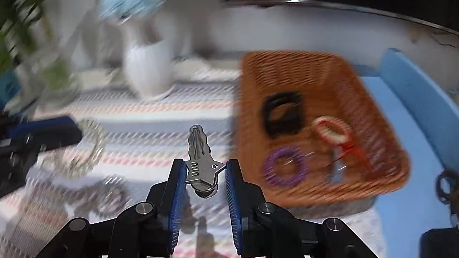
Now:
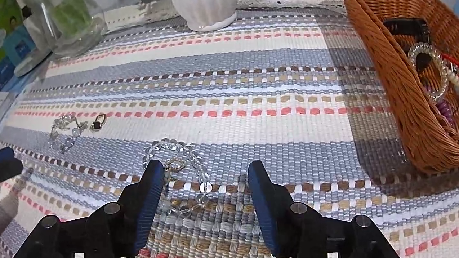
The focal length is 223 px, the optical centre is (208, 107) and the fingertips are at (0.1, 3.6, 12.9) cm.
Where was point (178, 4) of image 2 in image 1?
[130, 81]
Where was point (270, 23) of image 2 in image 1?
[197, 95]
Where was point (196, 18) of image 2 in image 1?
[142, 91]
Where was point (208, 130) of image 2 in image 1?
[143, 173]
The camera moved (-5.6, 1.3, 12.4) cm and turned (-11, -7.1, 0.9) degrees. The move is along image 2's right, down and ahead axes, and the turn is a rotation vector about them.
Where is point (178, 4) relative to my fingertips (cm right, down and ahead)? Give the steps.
Match in image 1: (130, 81)
Lens distortion: too large to triangulate
Depth by eye ≈ 27.2 cm
Right of the camera ≈ -3.9 cm
Down from the camera ≈ -13.7 cm
From the fingertips = (right, down, depth) − fingertips = (-3.9, -13.7, 27.2) − (0.1, 3.6, 12.9) = (-4.0, -17.3, 14.3) cm
Between the fingers? no
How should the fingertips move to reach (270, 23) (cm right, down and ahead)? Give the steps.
Match in image 1: (197, 95)
Lens distortion: too large to triangulate
Depth by eye ≈ 28.2 cm
Right of the camera ≈ 8.6 cm
Down from the camera ≈ -11.6 cm
From the fingertips = (right, down, depth) − fingertips = (8.6, -11.6, 28.2) − (0.1, 3.6, 12.9) = (8.5, -15.2, 15.3) cm
Between the fingers? no
